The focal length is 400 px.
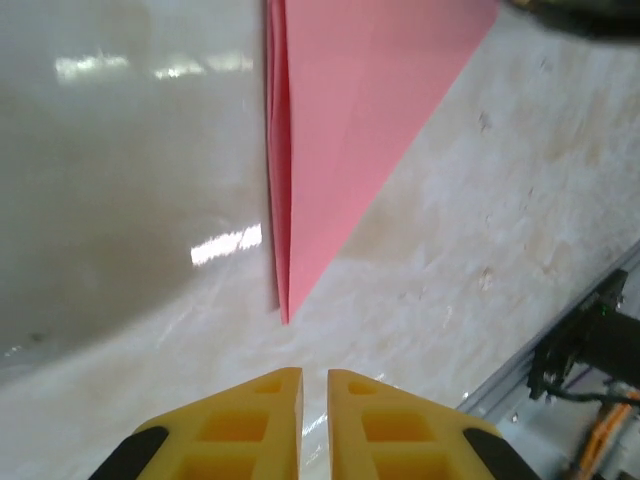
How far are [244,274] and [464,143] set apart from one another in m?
0.11

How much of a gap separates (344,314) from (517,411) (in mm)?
304

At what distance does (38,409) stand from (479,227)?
195 millimetres

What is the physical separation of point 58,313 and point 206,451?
5.7cm

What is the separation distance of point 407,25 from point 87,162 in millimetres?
105

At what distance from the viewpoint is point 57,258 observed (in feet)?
0.29

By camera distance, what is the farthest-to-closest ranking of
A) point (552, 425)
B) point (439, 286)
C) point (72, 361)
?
point (552, 425) > point (439, 286) > point (72, 361)

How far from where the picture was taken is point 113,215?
0.09m

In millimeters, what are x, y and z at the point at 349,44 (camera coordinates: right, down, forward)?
(11, -59, 115)

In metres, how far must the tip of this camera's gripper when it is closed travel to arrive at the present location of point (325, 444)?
0.11

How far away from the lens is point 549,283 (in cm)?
30.8

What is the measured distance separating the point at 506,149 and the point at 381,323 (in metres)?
0.11

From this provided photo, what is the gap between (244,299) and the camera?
0.407 feet

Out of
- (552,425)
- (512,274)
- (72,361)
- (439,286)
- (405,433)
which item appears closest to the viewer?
(405,433)

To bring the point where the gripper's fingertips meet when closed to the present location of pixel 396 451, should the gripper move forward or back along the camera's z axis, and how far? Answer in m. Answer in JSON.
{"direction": "back", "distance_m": 0.036}

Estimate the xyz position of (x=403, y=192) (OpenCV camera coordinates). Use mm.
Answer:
(35, -20, 155)

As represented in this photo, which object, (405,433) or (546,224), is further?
(546,224)

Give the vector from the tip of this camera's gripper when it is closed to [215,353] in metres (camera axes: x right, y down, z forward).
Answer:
(-0.032, 0.001, 0.031)

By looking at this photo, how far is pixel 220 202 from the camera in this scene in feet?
0.35

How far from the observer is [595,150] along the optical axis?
0.27 meters

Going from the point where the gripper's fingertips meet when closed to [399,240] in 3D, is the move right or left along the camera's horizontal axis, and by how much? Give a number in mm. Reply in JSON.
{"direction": "right", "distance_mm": 35}

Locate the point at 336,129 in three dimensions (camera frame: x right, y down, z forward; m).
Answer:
(0.007, -0.036, 0.123)

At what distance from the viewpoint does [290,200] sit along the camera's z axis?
12.1 centimetres

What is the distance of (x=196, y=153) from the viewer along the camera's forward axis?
3.88 inches

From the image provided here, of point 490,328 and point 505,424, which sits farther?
point 505,424

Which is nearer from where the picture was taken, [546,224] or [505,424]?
[546,224]

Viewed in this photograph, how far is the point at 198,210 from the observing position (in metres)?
0.10
